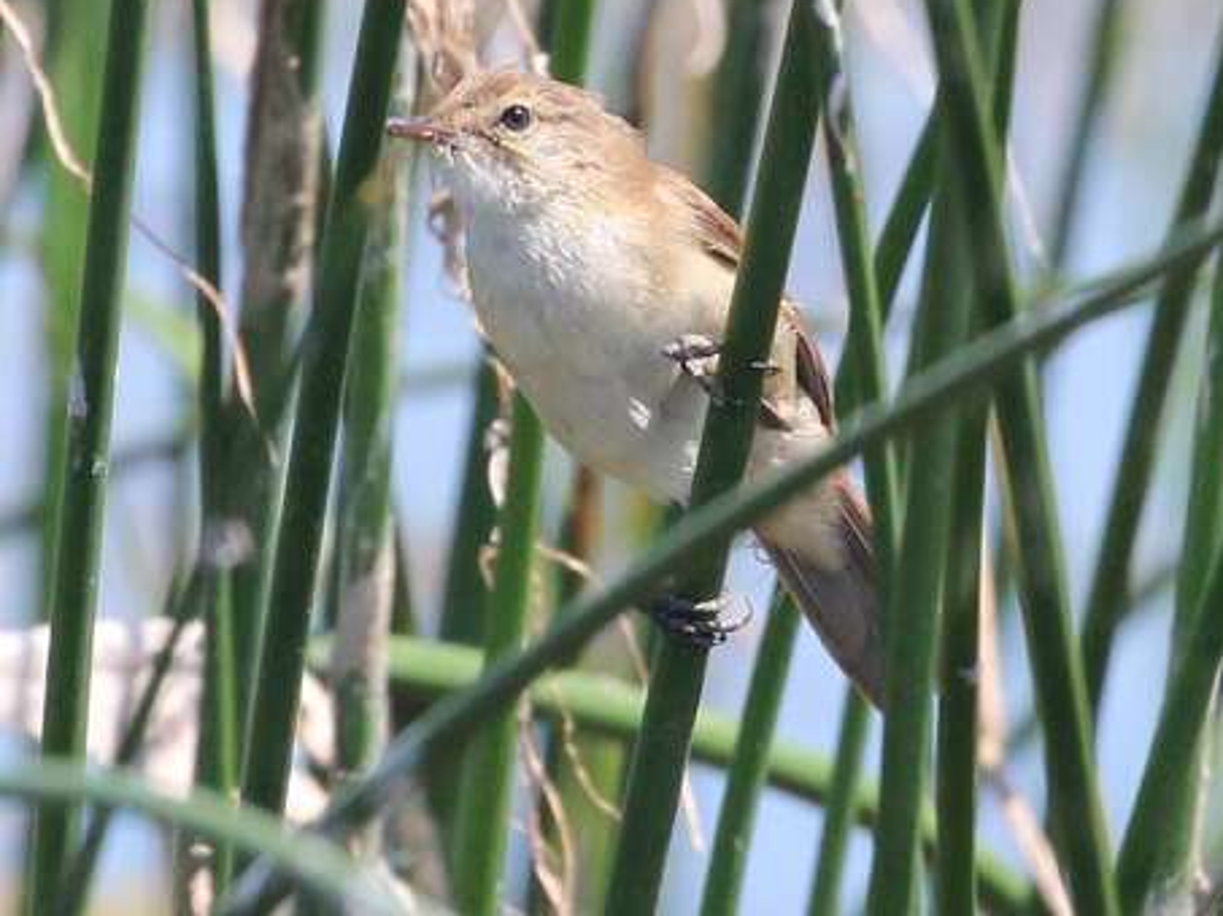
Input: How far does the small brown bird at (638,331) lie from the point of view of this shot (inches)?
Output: Somewhere near 29.6 in.
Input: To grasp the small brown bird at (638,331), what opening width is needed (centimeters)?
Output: About 4.8 cm.
